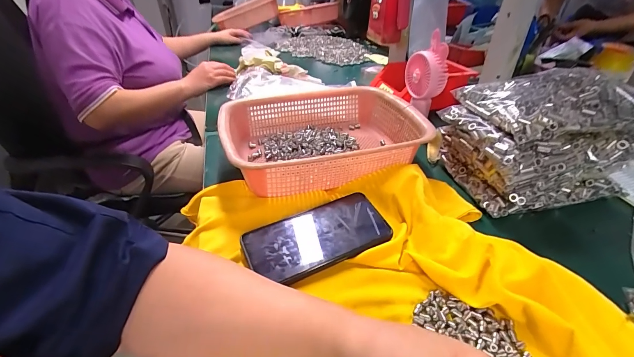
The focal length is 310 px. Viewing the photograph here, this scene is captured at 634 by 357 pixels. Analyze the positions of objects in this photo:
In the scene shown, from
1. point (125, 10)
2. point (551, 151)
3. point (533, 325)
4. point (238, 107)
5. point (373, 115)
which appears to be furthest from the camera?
point (125, 10)

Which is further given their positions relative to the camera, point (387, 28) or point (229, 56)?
point (229, 56)

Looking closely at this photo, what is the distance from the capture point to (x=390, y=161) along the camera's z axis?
1.387 feet

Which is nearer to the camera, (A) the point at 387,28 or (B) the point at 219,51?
(A) the point at 387,28

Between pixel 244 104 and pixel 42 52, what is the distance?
509 mm

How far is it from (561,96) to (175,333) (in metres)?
0.47

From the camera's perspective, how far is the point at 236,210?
388mm

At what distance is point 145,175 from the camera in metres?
0.78

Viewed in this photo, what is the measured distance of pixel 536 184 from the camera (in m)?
0.38

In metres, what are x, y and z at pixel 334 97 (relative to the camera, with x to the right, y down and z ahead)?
(0.031, -0.145, 0.553)

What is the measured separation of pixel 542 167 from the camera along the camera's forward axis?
344 millimetres

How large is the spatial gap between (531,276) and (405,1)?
57.5 cm

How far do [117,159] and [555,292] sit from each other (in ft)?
2.83

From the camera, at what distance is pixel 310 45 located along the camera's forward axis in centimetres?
112.0

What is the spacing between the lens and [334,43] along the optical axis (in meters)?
1.19

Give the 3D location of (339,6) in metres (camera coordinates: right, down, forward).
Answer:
(0.102, -0.785, 1.405)

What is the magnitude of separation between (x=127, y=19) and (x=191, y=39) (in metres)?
0.39

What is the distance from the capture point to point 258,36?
113.9 cm

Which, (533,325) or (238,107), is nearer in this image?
(533,325)

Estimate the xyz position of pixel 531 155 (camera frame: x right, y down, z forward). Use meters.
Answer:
(0.241, -0.026, 0.346)

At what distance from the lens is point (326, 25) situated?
53.85 inches

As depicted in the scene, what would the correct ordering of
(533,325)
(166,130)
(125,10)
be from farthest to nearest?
(166,130)
(125,10)
(533,325)

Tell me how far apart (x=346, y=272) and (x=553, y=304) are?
7.60 inches
